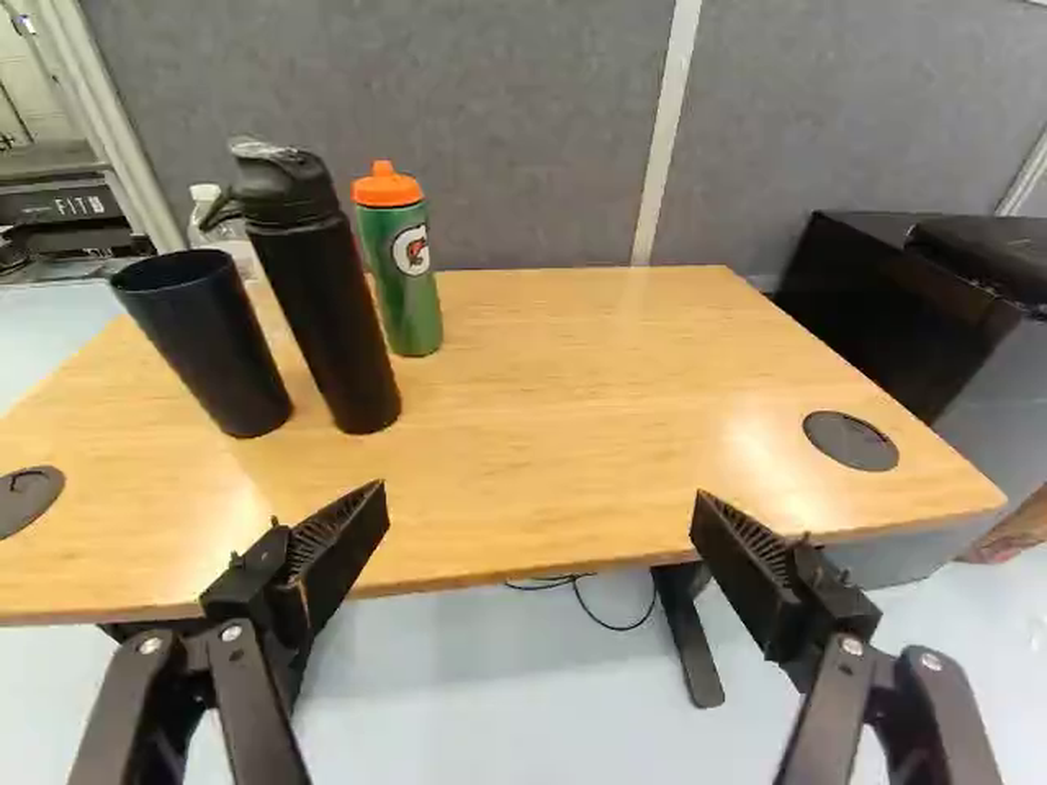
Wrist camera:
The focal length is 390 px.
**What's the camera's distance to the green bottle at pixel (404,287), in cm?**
approx. 46 cm

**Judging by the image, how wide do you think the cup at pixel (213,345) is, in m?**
approx. 0.09 m

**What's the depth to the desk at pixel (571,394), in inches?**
approx. 19 in

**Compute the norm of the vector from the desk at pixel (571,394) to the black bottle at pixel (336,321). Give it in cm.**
approx. 26 cm

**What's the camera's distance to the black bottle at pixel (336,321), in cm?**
approx. 33 cm

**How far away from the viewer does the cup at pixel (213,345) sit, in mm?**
approx. 337 mm

